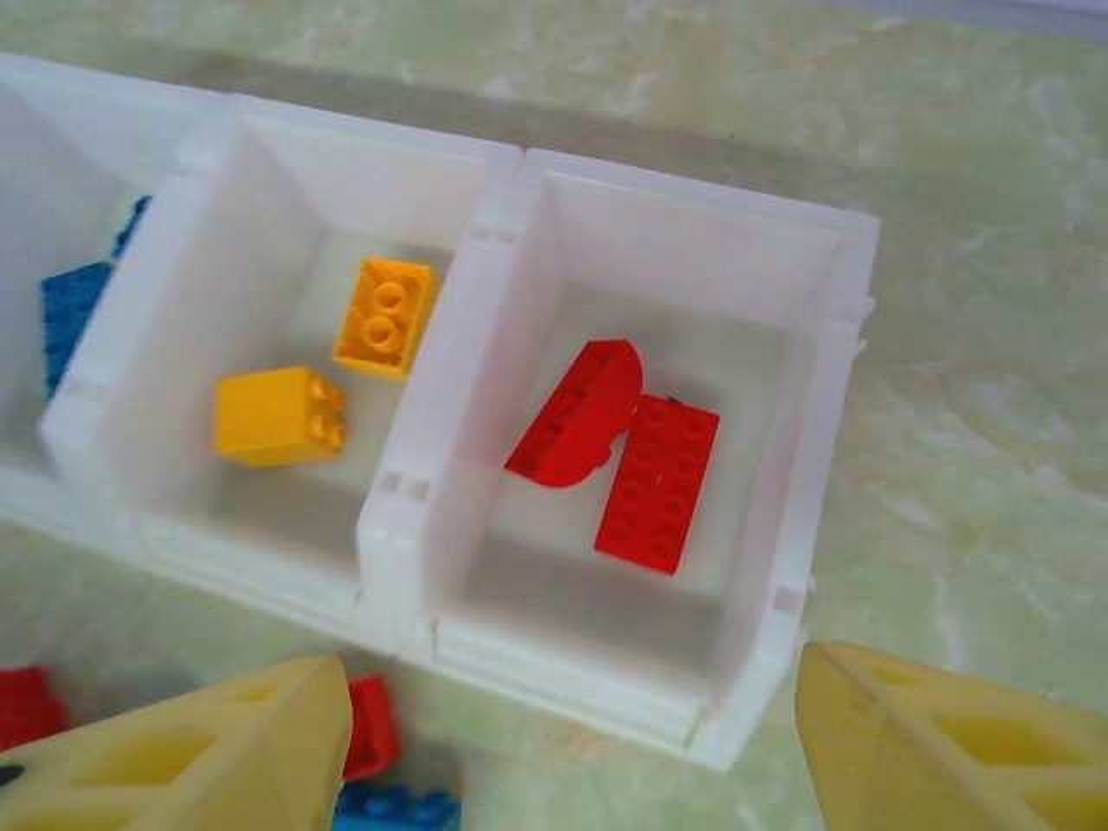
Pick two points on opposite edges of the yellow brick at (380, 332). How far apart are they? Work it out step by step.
Physical span: about 5.1 cm
Edge pixels: (366, 373), (404, 263)
Span in pixels = sqrt((404 - 366)^2 + (373 - 263)^2) = 116 px
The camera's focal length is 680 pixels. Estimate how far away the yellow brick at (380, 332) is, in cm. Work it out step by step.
Depth = focal length * physical span / span in pixels = 680 * 5.1 / 116 = 29.9 cm
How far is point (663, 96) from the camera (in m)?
0.327
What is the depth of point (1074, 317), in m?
0.276
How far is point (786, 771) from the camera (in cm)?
24.4
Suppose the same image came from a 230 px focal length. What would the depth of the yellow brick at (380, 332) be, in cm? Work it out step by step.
Depth = focal length * physical span / span in pixels = 230 * 5.1 / 116 = 10.1 cm
